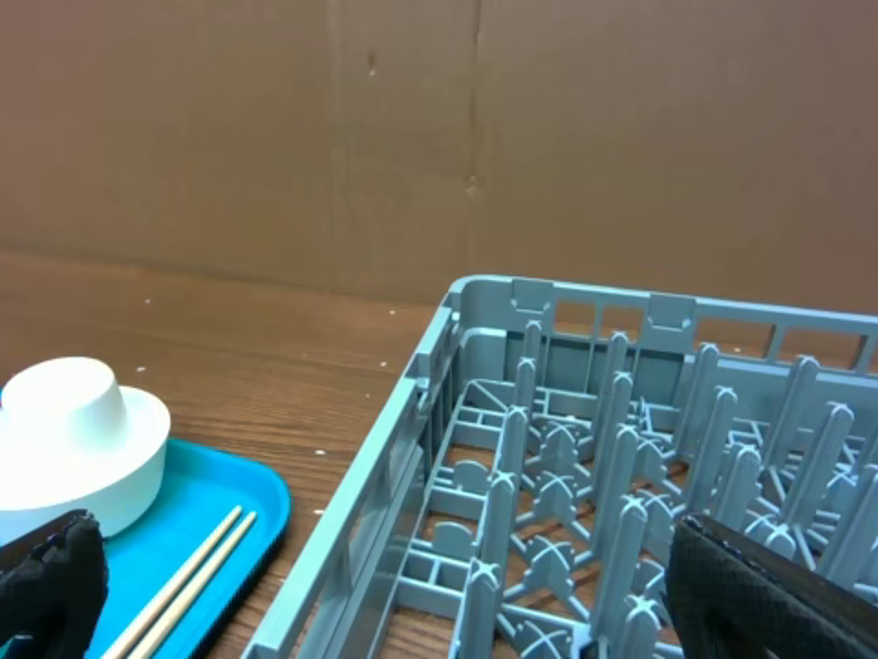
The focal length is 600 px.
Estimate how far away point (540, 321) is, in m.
0.429
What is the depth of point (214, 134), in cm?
64.7
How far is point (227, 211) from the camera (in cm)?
68.1
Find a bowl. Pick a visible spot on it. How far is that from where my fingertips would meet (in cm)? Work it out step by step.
Where the fingertips would meet: at (383, 545), depth ≈ 9.5 cm
Bowl: at (66, 451), depth ≈ 32.0 cm
Ahead = object depth - fingertip depth = 32.0 - 9.5 = 22.5 cm
Right of the fingertips ≈ -17.2 cm
Down from the fingertips ≈ 3.2 cm
Straight-line distance = √(ahead² + right² + down²) = √(22.5² + (-17.2)² + 3.2²) = 28.5 cm
